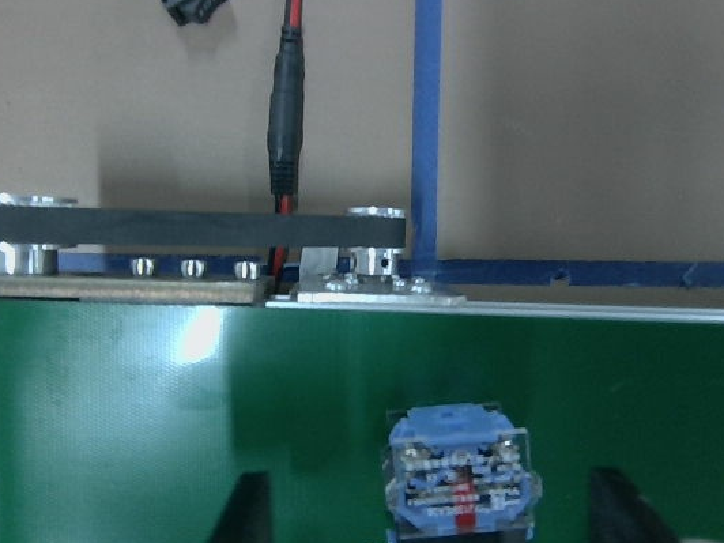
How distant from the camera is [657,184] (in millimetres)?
243

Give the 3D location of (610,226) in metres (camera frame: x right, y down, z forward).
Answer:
(0.097, -0.018, 0.243)

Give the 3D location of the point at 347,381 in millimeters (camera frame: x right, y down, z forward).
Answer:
(-4, 30, 173)

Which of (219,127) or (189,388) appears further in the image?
(219,127)

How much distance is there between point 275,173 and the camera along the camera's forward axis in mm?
233

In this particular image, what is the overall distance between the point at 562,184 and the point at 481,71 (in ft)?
0.175

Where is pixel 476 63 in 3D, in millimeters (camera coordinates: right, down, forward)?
(43, -79, 237)

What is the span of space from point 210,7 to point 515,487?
18.9 cm

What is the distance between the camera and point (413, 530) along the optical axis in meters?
0.164

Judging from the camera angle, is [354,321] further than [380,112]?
No

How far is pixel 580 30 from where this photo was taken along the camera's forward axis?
0.777 ft

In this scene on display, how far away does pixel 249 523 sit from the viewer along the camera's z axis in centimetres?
12.9

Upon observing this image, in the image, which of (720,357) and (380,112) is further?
(380,112)

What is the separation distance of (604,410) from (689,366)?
1.06 inches

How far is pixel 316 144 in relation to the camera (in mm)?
237

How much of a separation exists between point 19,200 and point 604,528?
0.544ft

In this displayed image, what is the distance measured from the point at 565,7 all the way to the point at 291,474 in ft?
0.633

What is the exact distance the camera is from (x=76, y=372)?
17.1cm

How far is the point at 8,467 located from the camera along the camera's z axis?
17.2 cm

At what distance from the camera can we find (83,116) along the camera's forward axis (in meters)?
0.234

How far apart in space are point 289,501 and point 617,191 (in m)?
0.166
